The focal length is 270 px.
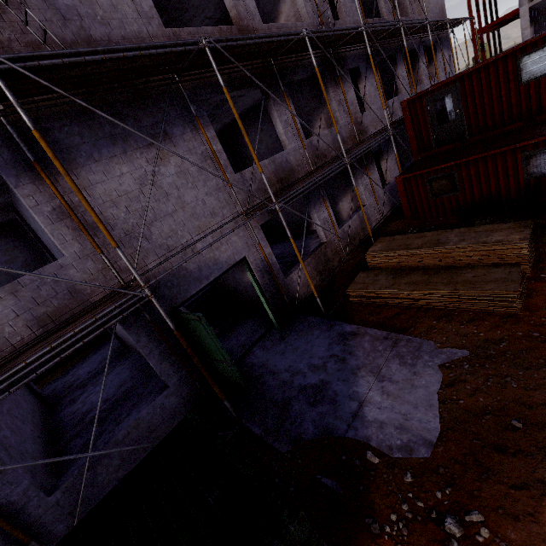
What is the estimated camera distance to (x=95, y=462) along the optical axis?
6.10 meters

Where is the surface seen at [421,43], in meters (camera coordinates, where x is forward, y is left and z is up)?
(18.97, -10.34, 15.98)

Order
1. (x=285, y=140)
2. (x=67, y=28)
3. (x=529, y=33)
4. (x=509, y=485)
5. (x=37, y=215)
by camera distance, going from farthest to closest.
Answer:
(x=529, y=33)
(x=285, y=140)
(x=67, y=28)
(x=37, y=215)
(x=509, y=485)

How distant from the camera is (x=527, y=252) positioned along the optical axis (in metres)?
6.73

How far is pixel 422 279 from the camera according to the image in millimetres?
7871

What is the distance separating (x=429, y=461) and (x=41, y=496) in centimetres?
747

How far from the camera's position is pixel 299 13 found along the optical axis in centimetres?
1154

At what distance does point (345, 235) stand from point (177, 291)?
27.0 ft

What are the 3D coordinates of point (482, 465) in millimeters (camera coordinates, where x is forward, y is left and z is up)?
(4238, -3252, -2987)

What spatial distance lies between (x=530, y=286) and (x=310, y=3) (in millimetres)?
13127

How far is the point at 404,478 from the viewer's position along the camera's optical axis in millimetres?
4523

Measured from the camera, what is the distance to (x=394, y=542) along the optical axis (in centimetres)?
391

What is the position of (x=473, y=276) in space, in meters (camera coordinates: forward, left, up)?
(7.04, -5.18, -0.10)

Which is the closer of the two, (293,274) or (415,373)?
(415,373)

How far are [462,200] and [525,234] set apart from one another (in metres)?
4.19

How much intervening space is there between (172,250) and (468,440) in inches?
292

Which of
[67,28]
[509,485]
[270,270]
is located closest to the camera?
[509,485]

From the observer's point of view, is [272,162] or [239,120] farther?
[272,162]

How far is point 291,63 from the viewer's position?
1039 centimetres

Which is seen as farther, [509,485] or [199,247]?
[199,247]

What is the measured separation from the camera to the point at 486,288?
6.50 metres

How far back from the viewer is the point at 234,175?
8617 millimetres

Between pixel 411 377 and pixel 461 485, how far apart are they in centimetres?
213
